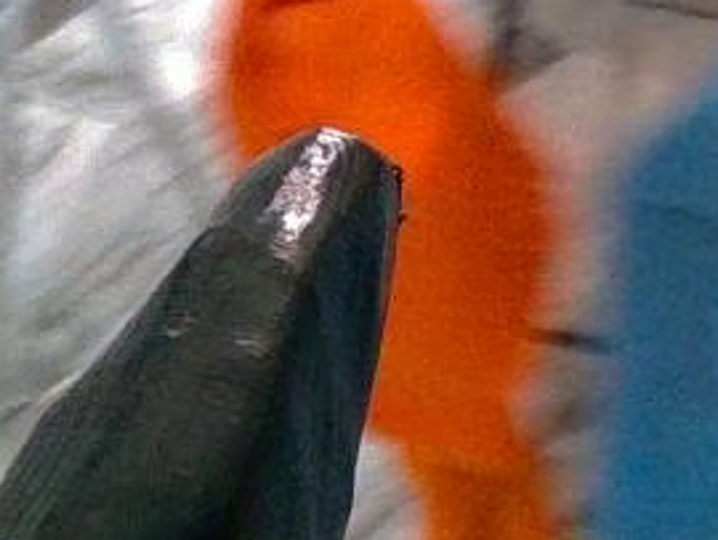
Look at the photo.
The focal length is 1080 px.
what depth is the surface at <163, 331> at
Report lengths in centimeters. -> Maybe 7.1 centimeters.
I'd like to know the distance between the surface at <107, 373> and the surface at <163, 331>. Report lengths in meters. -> Straight line: 0.004 meters.
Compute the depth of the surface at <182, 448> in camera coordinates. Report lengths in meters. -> The depth is 0.063 meters.
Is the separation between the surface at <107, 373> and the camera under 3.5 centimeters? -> No
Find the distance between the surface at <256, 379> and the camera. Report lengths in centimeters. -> It's roughly 6.6 centimeters from the lens.
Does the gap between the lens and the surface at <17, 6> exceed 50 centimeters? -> Yes
